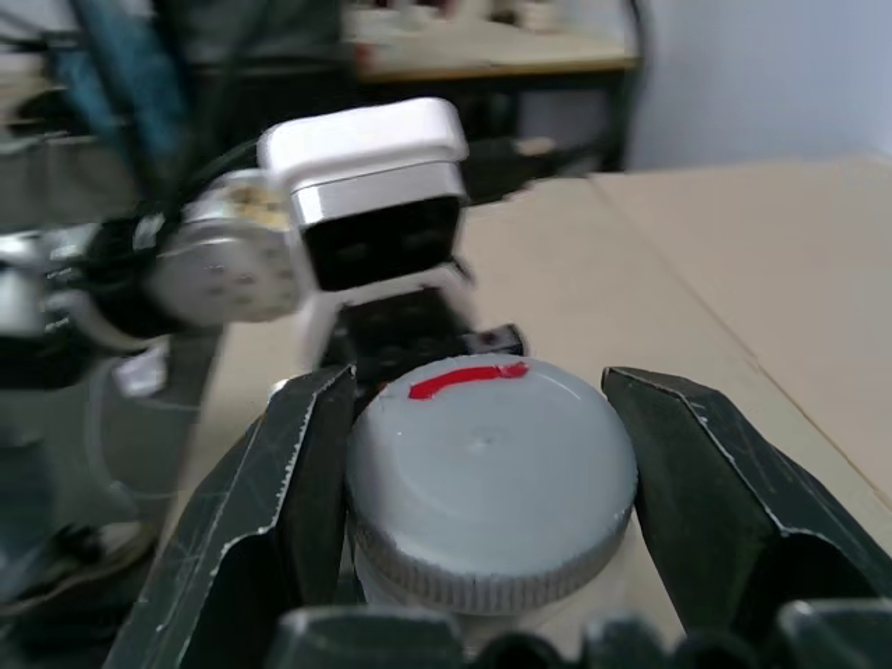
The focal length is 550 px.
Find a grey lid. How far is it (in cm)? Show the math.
Pixel: (491, 487)
Endpoints: (347, 483), (636, 483)
Size in the image = 636 − 347 = 289 px
Physical size ≈ 4.4 cm
Depth = focal length × physical size ÷ size in the image = 550 × 4.4 ÷ 289 = 8.4 cm
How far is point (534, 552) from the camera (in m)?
0.074
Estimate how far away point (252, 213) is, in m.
0.232
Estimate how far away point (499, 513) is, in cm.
7.8
